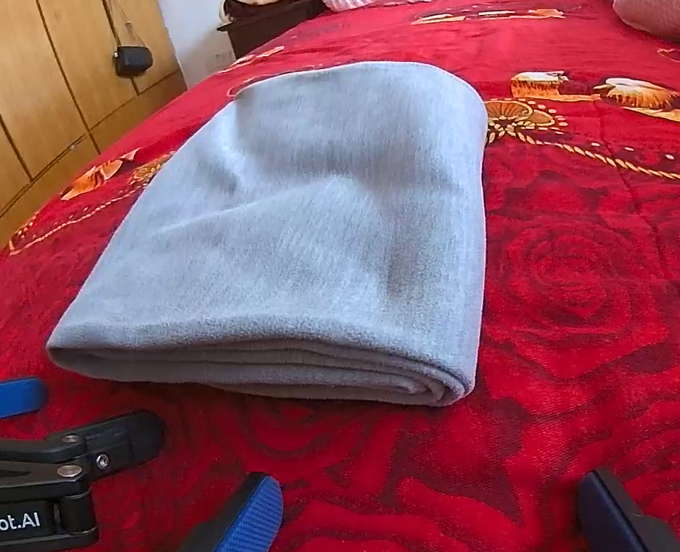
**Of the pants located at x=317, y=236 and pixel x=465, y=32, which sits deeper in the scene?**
pixel x=465, y=32

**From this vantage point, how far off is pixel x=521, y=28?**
54.6 cm

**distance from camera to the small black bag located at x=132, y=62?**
193.8 cm

